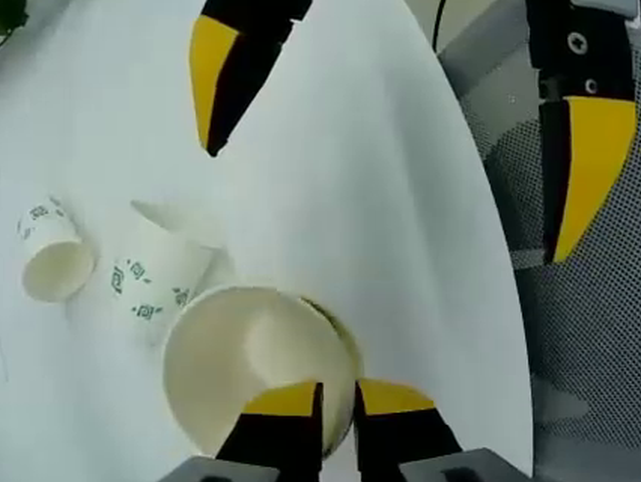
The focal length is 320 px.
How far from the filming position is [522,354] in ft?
0.695

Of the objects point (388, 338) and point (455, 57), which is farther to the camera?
point (455, 57)

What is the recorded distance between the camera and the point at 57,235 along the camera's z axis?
0.184 meters

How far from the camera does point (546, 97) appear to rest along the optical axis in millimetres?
63

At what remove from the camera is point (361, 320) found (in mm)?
220

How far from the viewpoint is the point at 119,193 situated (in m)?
0.241

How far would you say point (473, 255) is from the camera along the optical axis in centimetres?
22.4

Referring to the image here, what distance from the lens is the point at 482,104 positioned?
0.267 m

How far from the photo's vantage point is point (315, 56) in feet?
0.832

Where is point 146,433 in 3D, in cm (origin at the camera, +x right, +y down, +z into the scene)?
(-15.2, 16.7, 20.9)

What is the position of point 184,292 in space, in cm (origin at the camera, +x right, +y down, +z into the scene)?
(-8.6, 3.3, 18.7)

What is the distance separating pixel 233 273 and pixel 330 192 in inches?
3.67

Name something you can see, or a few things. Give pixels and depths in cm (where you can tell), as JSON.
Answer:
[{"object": "grey mesh chair", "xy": [626, 323]}, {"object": "white table", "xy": [355, 158], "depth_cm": 23.7}]

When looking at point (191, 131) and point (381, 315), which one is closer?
point (381, 315)

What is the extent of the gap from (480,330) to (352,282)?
0.108 m

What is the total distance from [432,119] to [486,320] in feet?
0.553

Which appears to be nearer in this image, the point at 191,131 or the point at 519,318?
the point at 519,318

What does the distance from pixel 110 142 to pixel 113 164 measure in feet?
0.090
